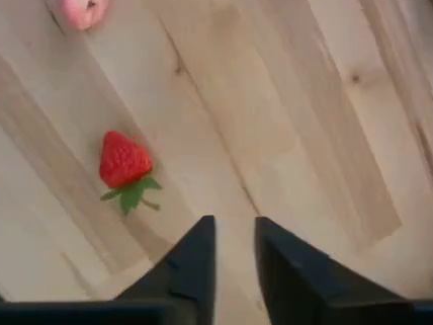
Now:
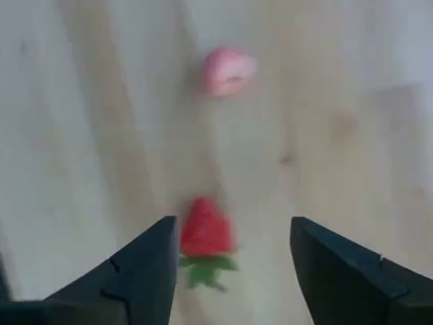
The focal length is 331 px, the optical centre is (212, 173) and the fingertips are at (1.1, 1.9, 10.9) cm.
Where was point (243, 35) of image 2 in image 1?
out of view
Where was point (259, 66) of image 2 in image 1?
out of view
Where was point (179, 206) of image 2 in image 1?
[92, 145]
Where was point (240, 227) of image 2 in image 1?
[154, 146]
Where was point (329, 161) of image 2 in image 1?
[220, 59]
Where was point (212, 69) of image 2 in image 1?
[64, 2]
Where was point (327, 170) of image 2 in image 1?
[221, 68]
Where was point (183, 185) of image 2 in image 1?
[90, 126]
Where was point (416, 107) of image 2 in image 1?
out of view
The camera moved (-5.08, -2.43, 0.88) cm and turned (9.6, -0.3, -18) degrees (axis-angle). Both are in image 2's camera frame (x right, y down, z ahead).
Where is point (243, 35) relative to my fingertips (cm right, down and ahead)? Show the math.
Same point in image 1: out of view, so can't triangulate
Estimated depth ≈ 19.6 cm
Right of the camera = (x - centre x) · depth / focal length = (243 - 212) · 19.6 / 331 = 1.8 cm
Down from the camera = (y - centre y) · depth / focal length = (35 - 173) · 19.6 / 331 = -8.2 cm
From the fingertips = (right, down, depth) - fingertips = (1.8, -8.2, 19.6) - (1.1, 1.9, 10.9) = (0.7, -10.1, 8.7) cm
Between the fingers? no
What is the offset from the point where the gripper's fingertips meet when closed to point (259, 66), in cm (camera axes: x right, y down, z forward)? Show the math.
Same point in image 1: out of view, so can't triangulate
Estimated depth ≈ 19.9 cm
Right of the camera = (x - centre x) · depth / focal length = (259 - 212) · 19.9 / 331 = 2.8 cm
Down from the camera = (y - centre y) · depth / focal length = (66 - 173) · 19.9 / 331 = -6.4 cm
From the fingertips = (right, down, depth) - fingertips = (2.8, -6.4, 19.9) - (1.1, 1.9, 10.9) = (1.7, -8.3, 9.0) cm
Between the fingers? no
